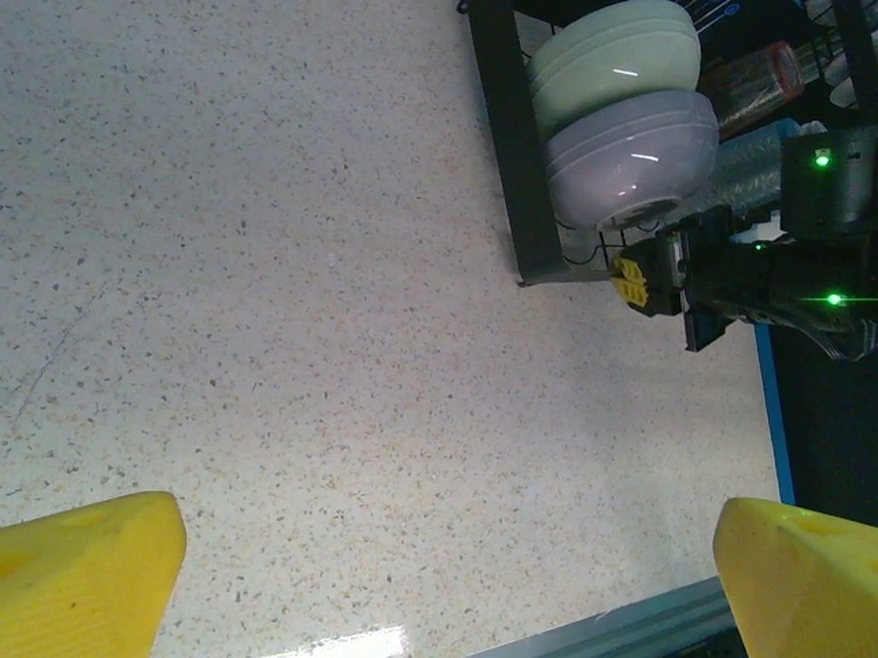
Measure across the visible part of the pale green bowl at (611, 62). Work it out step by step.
Real span ≈ 13.4 cm
Edges: (530, 89), (695, 33)
Span in the image = √((695 − 530)² + (89 − 33)²) = 174 px
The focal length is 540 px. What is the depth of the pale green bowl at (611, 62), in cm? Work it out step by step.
Depth = focal length × real span ÷ span in the image = 540 × 13.4 ÷ 174 = 41.6 cm
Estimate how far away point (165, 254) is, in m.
0.32
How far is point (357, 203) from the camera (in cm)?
40.2
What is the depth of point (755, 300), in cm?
36.4
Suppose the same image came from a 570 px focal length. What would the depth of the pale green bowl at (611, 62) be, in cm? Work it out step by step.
Depth = focal length × real span ÷ span in the image = 570 × 13.4 ÷ 174 = 43.9 cm
